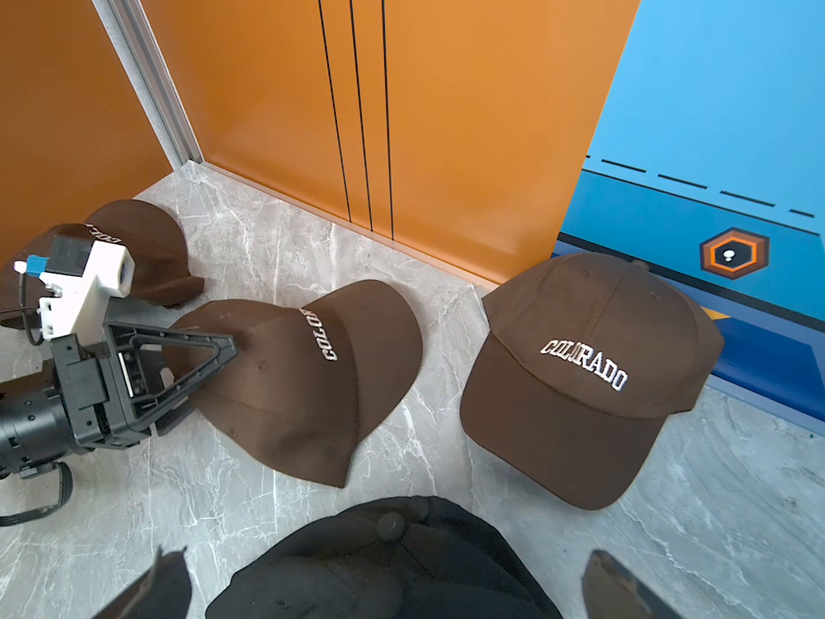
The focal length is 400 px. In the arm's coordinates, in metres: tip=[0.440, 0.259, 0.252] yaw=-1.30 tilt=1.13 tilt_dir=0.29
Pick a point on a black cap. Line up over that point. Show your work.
Black cap: at (395, 609)
Where the gripper would land: (395, 614)
Offset right in the picture ≈ 0.001 m
Offset up in the picture ≈ 0.002 m
Picture right, in the arm's axes = (cos(yaw), sin(yaw)) = (cos(-1.30), sin(-1.30)) = (0.267, -0.964)
Picture up, in the arm's axes = (-sin(yaw), cos(yaw)) = (0.964, 0.267)
Move = offset right × picture right + offset up × picture up = 0.001 × (0.267, -0.964) + 0.002 × (0.964, 0.267) = (0.002, 0.000) m
Goal = tip + move = (0.440, 0.259) + (0.002, 0.000) = (0.442, 0.259) m
Length of the move = √(0.002² + 0.000²) = 0.002 m
Already lined up (within 0.02 m)? 0.002 < 0.02, so yes
